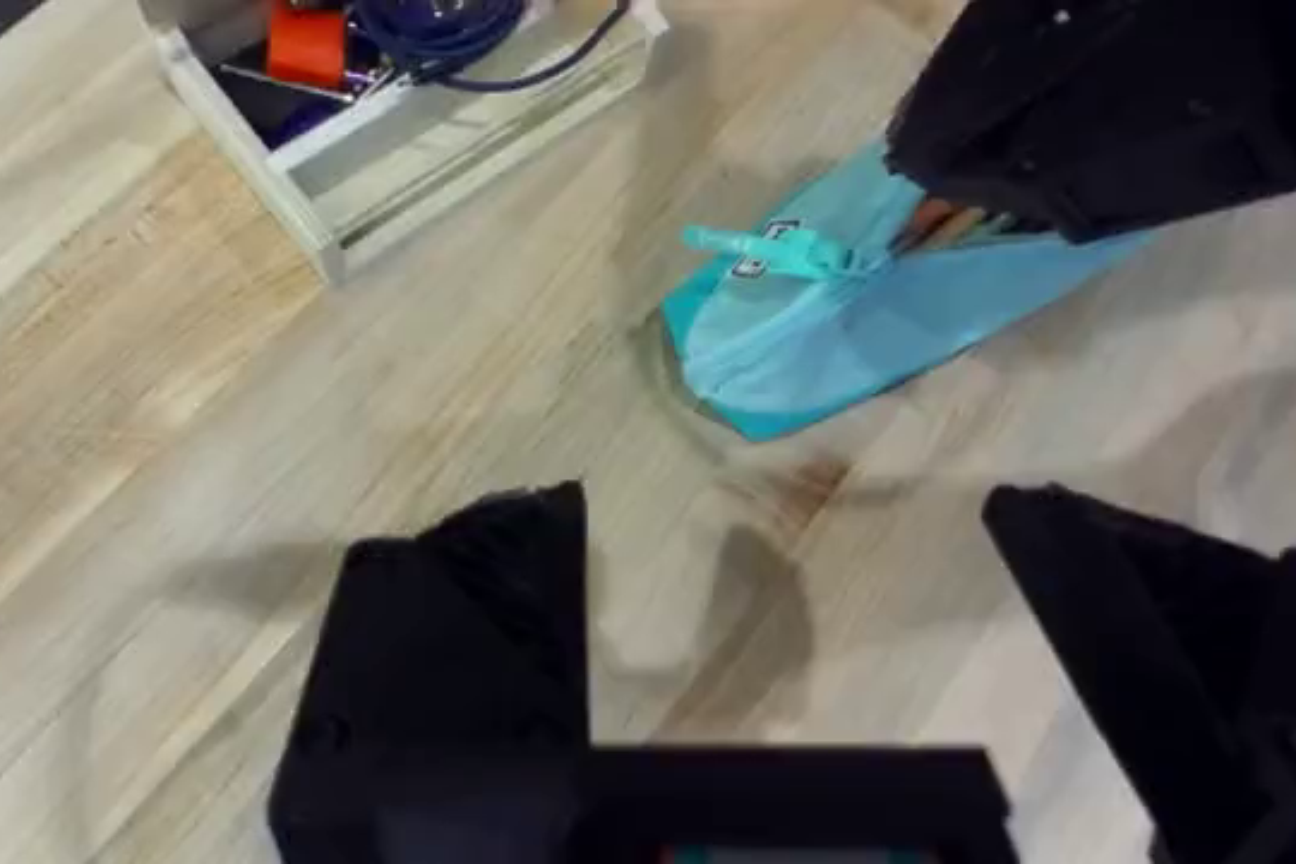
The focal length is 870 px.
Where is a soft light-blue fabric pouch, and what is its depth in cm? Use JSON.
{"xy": [793, 344], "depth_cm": 32.7}
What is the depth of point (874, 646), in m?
0.380
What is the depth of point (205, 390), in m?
0.360
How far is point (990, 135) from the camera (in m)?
0.230
